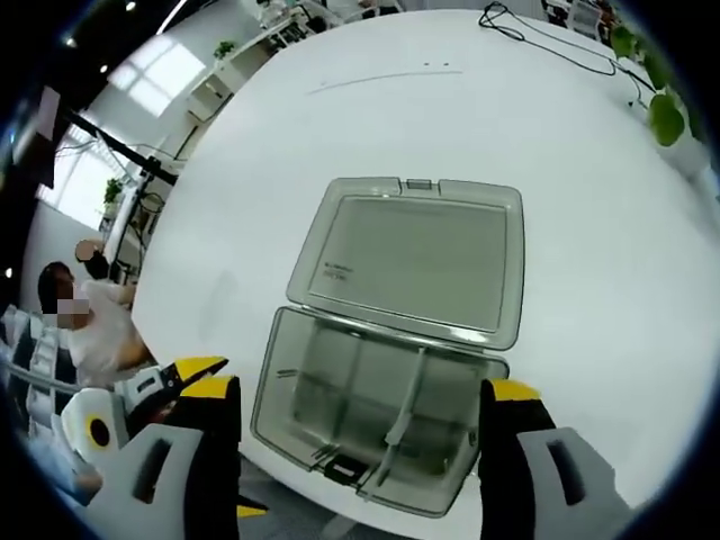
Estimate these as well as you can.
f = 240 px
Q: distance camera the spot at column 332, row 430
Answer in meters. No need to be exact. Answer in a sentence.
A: The spot at column 332, row 430 is at a depth of 0.17 metres.
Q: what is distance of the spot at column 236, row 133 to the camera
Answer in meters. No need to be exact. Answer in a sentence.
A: The spot at column 236, row 133 has a depth from the camera of 0.42 metres.
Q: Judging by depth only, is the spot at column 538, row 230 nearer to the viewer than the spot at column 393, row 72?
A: yes
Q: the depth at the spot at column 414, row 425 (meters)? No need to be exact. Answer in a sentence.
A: The camera's distance to the spot at column 414, row 425 comes out to 0.15 metres.
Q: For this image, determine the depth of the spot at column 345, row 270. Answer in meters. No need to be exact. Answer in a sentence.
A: The image puts the spot at column 345, row 270 at a depth of 0.18 metres.
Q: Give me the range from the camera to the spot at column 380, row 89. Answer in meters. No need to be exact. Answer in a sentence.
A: The distance from the camera to the spot at column 380, row 89 is 0.28 metres.
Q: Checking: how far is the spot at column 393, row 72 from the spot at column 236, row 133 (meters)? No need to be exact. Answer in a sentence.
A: The spot at column 236, row 133 lies at a distance from the spot at column 393, row 72 of about 0.36 metres.
